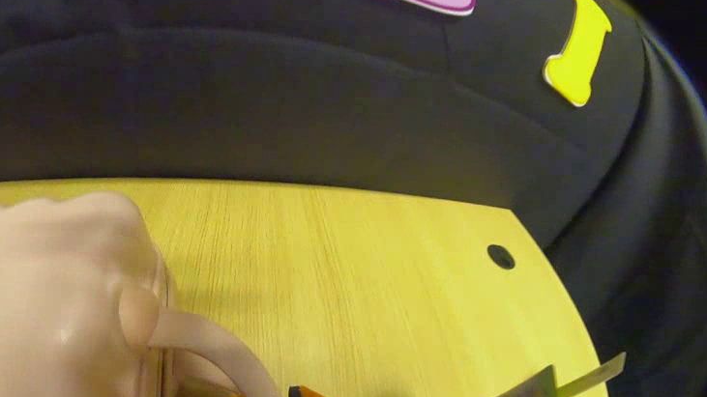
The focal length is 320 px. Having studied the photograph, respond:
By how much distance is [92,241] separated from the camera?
122 mm

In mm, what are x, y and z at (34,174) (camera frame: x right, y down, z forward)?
(-403, -65, 248)

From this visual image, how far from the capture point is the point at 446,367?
25.9 cm

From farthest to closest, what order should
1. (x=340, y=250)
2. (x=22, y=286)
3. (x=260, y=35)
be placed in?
1. (x=340, y=250)
2. (x=260, y=35)
3. (x=22, y=286)

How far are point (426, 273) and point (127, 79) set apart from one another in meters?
0.399

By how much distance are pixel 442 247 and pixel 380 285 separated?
0.412 feet

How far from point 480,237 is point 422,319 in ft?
0.710

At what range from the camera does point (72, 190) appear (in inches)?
10.72

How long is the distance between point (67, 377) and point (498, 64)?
1.561 ft

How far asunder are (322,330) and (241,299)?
80 millimetres

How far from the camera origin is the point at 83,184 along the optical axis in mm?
286

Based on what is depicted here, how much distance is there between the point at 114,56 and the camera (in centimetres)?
20.0

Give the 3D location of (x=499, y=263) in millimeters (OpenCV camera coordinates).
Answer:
(224, 97, 426)

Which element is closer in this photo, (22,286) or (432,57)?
(22,286)

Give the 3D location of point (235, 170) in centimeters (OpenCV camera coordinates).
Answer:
(-13.9, -4.2, 35.8)

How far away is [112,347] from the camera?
9.2 centimetres

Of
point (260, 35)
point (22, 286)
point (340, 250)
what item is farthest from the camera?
point (340, 250)

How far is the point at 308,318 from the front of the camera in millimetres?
260

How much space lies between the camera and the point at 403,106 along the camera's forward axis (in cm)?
34.2

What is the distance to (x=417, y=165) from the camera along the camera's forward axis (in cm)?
42.1

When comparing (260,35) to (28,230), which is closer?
(28,230)

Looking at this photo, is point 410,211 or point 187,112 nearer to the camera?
point 187,112

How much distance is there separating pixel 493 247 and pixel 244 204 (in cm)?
37.1
